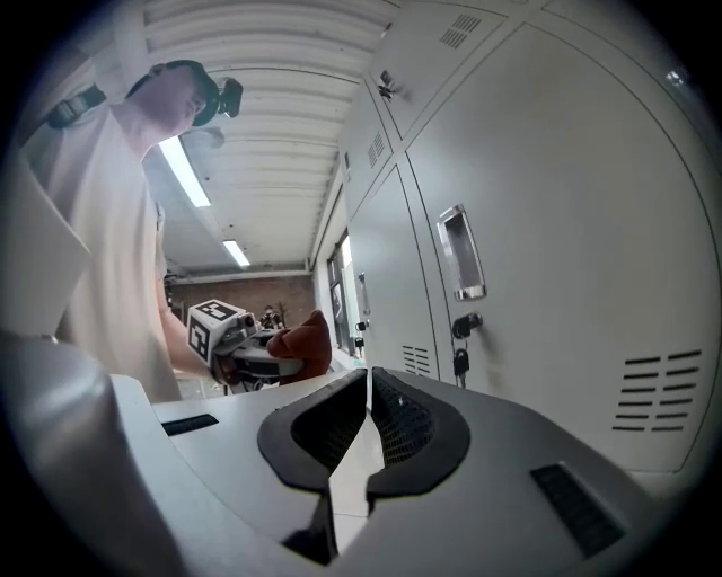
- Where along the depth axis is the spot at (285, 256), counting from the camera?
A: 1.6 m
B: 2.6 m
C: 6.4 m
D: 4.0 m
- D
- Does the spot at (430, 348) lie farther from the camera than the spot at (326, 262)?
A: Yes
B: No
- B
- I'm wondering how far the spot at (208, 246) is from the spot at (299, 233).
A: 3.4 m
B: 2.0 m
C: 9.3 m
D: 5.6 m
- B
- Does the camera see the spot at (299, 233) from a shorter distance than the spot at (425, 264)?
A: No
B: Yes
- A
- Report the point-to-point distance between the spot at (326, 262) and the spot at (430, 348).
A: 6.5 m
B: 3.9 m
C: 2.4 m
- B
- Is the spot at (496, 209) more distant from the camera than 0.09 m?
A: No
B: Yes
- B
